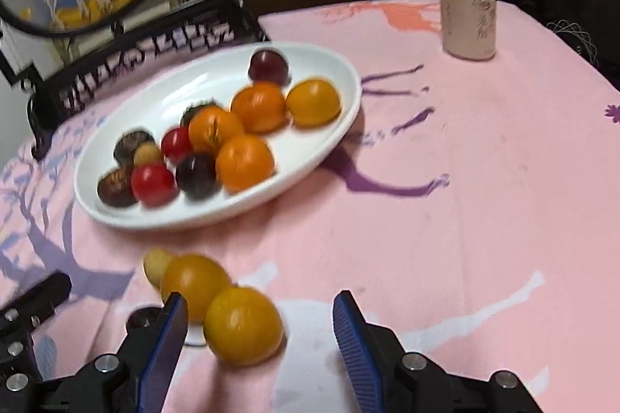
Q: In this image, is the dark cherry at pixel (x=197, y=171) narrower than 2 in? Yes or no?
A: Yes.
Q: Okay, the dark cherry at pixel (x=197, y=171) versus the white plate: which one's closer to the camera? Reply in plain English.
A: The dark cherry is the nearer one.
